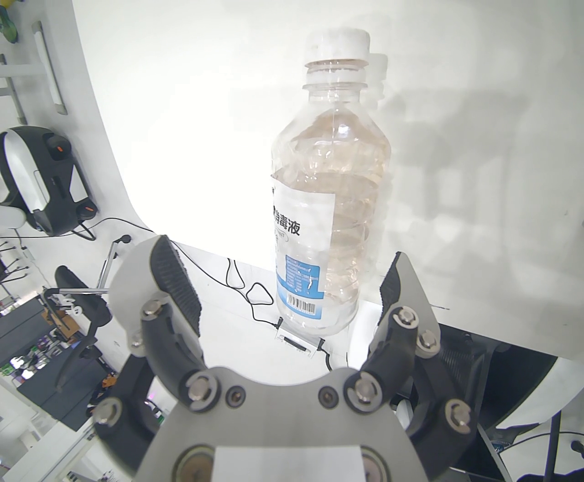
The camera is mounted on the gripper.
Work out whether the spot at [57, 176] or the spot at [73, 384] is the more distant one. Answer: The spot at [73, 384].
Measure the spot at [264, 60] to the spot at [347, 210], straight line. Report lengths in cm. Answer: ~12.0 cm.
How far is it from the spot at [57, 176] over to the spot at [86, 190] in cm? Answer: ~20.1 cm.
